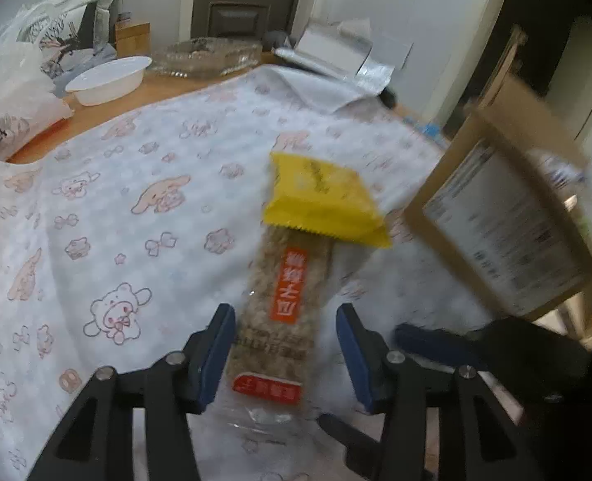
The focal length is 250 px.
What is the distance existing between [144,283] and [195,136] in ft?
0.50

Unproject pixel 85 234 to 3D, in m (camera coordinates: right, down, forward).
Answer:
(-0.146, -0.005, 0.131)

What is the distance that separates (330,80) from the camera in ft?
0.95

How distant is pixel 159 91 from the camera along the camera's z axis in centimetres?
26.6

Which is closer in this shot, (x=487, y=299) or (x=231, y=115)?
(x=487, y=299)

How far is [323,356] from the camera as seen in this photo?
0.12m

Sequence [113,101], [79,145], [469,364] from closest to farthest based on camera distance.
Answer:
[469,364], [79,145], [113,101]

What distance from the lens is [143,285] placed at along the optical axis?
12.4cm

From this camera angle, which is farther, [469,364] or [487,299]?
[487,299]

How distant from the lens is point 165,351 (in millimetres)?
107

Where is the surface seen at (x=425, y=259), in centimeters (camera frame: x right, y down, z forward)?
(10.3, 1.5, 18.3)

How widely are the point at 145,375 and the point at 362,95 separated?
0.36 meters

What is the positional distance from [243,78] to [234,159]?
0.610ft

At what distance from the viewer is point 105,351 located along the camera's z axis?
9.6cm

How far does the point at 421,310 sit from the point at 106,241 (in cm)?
21.9

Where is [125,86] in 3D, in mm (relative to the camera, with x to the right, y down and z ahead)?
(-234, -217, 243)

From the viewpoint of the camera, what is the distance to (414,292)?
0.16 m

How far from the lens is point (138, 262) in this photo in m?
0.13

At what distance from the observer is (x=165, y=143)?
7.88 inches

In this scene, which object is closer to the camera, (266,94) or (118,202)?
(118,202)

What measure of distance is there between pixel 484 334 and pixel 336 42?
37.4 cm

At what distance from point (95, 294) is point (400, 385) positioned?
157 millimetres

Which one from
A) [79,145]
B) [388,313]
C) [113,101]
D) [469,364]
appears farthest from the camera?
[113,101]
